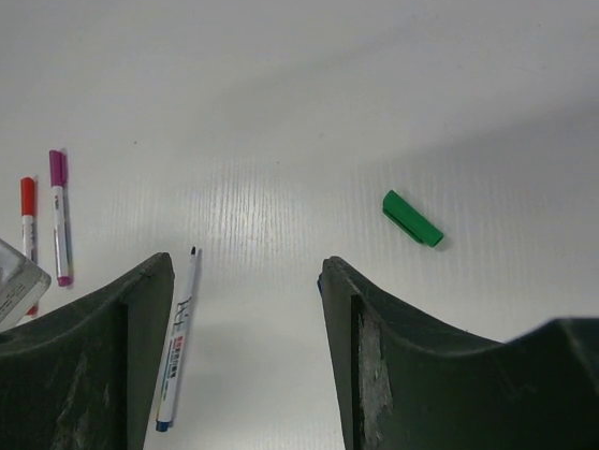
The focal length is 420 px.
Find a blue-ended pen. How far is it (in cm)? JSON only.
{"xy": [177, 339], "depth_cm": 31.4}
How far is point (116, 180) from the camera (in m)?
0.39
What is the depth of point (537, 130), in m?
0.24
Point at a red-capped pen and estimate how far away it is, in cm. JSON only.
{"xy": [27, 216], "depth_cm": 42.4}
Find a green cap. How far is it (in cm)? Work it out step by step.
Pixel: (411, 219)
Opposite edges: (384, 198), (437, 243)
Size in pixels = √((437 - 384)² + (243 - 198)²) = 70 px
True size ≈ 4.2 cm
Distance = focal length × true size / size in pixels = 420 × 4.2 / 70 = 25.2 cm
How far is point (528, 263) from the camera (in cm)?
23.0
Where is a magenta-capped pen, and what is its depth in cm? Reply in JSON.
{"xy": [59, 216], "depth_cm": 40.1}
